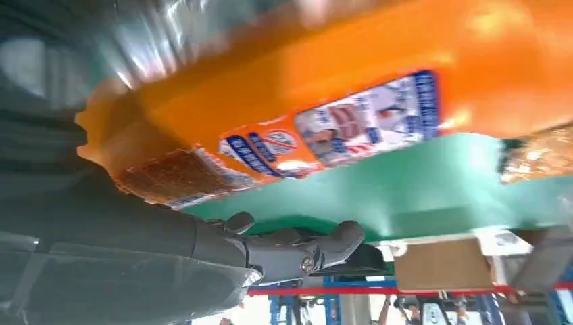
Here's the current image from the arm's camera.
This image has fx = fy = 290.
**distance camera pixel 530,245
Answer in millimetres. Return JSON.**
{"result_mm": 604}

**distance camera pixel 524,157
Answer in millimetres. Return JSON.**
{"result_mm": 274}

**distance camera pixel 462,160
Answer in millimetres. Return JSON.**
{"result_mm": 288}

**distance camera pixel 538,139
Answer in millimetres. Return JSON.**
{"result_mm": 243}

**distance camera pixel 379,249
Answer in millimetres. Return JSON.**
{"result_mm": 774}

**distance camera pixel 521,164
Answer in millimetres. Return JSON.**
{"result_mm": 288}

